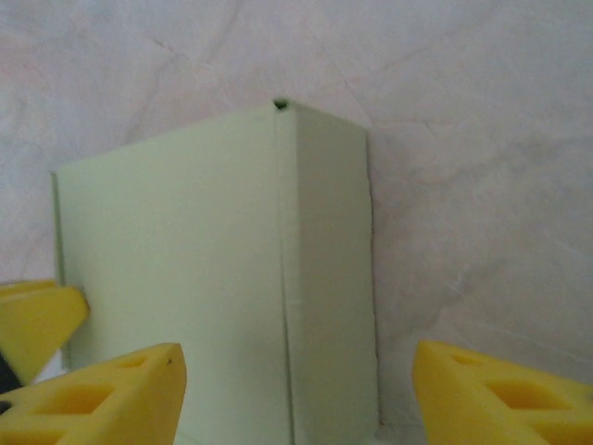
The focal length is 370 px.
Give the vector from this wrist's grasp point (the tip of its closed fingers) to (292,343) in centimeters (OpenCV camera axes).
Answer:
(-0.1, -0.4, 0.3)

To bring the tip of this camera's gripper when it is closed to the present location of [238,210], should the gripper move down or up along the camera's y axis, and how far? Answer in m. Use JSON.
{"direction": "up", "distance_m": 0.039}

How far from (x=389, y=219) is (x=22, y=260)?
344 millimetres

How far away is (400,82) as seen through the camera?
11.4 centimetres

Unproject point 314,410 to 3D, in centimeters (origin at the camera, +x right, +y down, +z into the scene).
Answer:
(0.6, 5.0, 9.6)

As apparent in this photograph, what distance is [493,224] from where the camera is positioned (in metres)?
0.10

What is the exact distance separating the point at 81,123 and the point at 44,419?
234mm

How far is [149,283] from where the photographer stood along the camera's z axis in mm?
133

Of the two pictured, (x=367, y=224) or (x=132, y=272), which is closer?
(x=367, y=224)

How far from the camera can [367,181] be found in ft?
0.40

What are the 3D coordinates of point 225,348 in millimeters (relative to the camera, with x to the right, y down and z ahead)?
(-20, 38, 112)

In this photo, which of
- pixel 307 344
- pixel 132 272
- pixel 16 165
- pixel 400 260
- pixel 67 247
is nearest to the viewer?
pixel 307 344

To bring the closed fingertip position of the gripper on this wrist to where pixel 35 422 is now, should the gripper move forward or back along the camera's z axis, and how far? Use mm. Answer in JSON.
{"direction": "back", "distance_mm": 33}

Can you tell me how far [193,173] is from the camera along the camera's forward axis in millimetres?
116

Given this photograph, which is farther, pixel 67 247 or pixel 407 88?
pixel 67 247

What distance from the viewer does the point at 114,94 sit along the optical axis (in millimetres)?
217

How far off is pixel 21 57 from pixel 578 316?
0.40m

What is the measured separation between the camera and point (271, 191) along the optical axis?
0.10m

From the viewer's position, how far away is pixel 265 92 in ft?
0.48

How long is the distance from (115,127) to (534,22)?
21.0cm

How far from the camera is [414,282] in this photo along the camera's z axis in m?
0.12

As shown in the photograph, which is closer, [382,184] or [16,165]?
[382,184]

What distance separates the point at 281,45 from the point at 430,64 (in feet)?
0.20

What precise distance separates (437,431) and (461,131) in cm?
7.9

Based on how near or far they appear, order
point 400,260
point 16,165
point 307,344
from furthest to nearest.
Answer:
point 16,165 > point 400,260 > point 307,344

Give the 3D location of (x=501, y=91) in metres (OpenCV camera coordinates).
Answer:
(0.057, -0.036, 0.098)

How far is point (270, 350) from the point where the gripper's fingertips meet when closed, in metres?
0.01
